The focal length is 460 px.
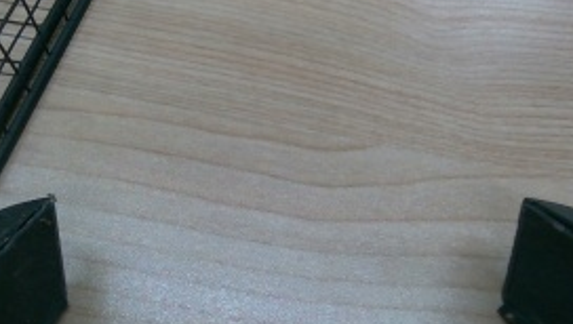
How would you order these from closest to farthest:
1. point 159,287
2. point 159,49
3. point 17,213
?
point 17,213
point 159,287
point 159,49

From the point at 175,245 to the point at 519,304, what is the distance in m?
0.069

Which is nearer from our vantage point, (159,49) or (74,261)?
(74,261)

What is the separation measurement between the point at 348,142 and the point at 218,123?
0.033 m

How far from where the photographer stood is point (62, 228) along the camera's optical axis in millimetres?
98

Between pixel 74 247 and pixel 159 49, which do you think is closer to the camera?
pixel 74 247

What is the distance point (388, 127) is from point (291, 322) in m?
0.054

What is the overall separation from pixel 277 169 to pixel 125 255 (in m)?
0.040

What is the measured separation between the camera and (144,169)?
10.7cm

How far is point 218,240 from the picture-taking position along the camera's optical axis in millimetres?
99

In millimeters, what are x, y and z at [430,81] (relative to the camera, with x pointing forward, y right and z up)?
(126, 38, 21)

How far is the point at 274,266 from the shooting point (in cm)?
9.8

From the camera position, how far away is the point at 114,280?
0.305ft

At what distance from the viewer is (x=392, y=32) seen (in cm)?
13.4

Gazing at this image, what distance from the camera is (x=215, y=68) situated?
0.123 meters

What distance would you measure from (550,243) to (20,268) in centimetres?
8.4

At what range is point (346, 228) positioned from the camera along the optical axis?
0.103 m

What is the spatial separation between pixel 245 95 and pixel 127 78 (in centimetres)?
3.2

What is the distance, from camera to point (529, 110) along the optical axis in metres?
0.124

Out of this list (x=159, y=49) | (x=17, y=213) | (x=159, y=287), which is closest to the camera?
(x=17, y=213)

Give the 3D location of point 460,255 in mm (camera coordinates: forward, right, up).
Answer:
(102, 38, -21)

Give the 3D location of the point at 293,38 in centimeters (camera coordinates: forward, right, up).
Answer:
(13.1, 0.2, 3.4)

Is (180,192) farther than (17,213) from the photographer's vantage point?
Yes
